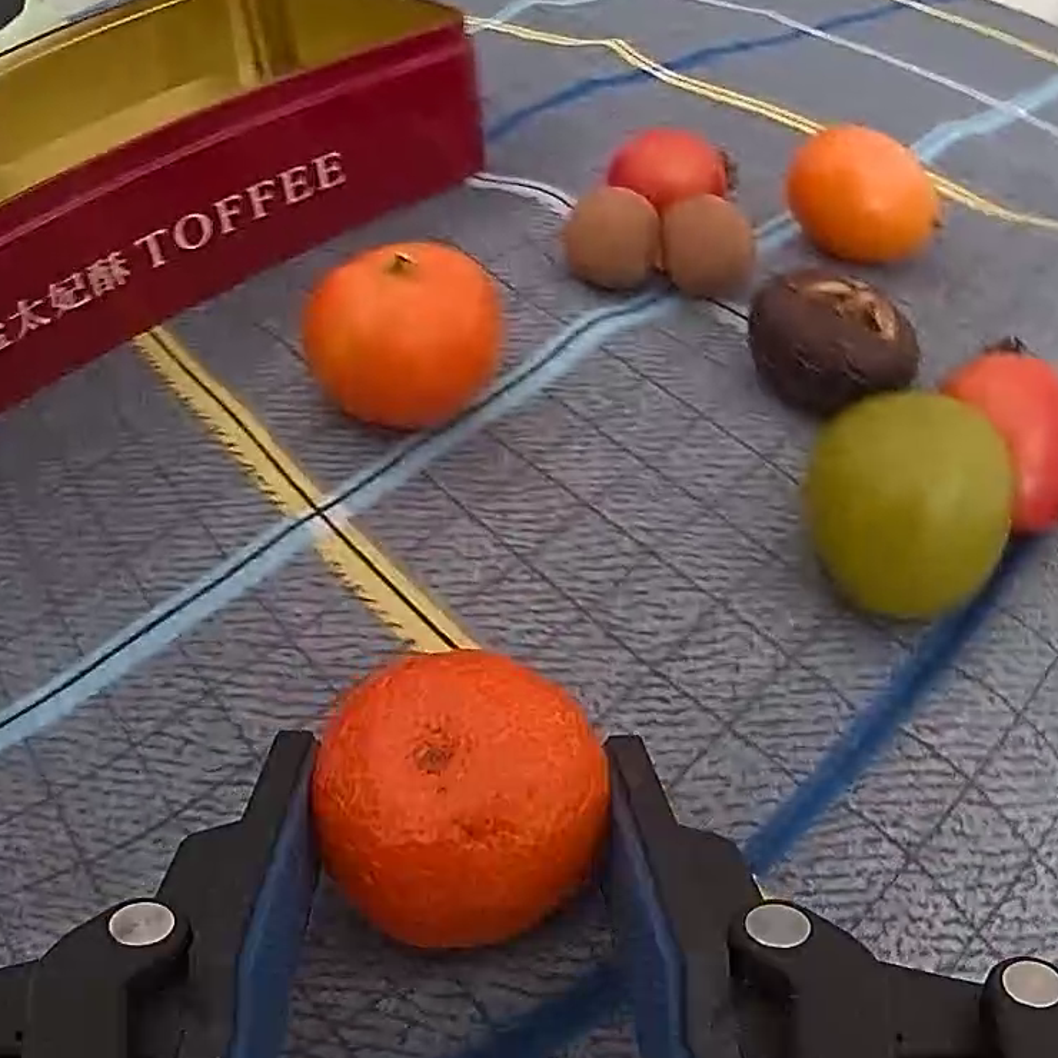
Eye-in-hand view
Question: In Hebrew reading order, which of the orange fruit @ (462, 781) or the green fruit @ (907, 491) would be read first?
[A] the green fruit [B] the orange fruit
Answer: A

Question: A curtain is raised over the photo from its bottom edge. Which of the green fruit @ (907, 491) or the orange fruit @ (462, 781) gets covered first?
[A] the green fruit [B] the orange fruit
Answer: B

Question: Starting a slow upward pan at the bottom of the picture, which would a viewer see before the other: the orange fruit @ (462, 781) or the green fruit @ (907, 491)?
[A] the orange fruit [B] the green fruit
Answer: A

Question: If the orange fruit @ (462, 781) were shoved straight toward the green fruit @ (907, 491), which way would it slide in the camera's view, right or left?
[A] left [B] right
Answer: B

